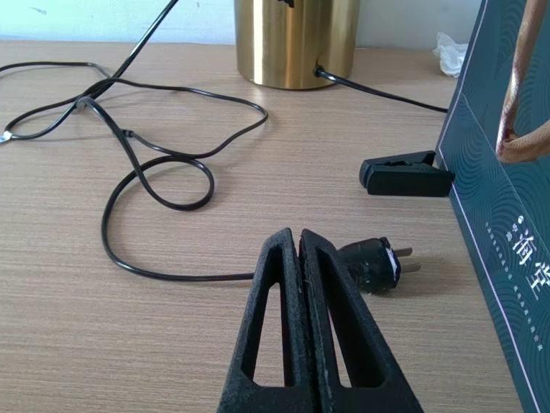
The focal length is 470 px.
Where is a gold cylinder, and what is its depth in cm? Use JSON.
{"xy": [295, 33], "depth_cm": 42.1}
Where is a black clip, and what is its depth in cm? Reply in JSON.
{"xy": [401, 175], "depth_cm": 33.6}
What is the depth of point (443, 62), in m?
0.476
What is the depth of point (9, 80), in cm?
47.6
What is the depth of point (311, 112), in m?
0.427
